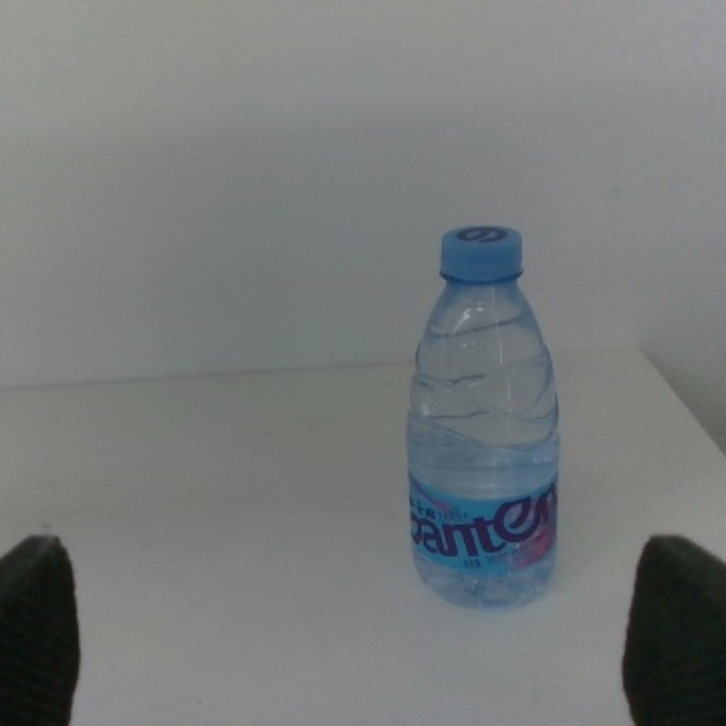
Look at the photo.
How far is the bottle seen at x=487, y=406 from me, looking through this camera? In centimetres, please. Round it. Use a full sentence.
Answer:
The distance between the lens and the bottle seen at x=487, y=406 is 37 centimetres.
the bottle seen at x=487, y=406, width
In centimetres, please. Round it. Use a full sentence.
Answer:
The bottle seen at x=487, y=406 has a width of 6 centimetres.
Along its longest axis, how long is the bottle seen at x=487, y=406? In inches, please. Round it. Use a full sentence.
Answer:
The longest visible dimension of the bottle seen at x=487, y=406 is 7 inches.
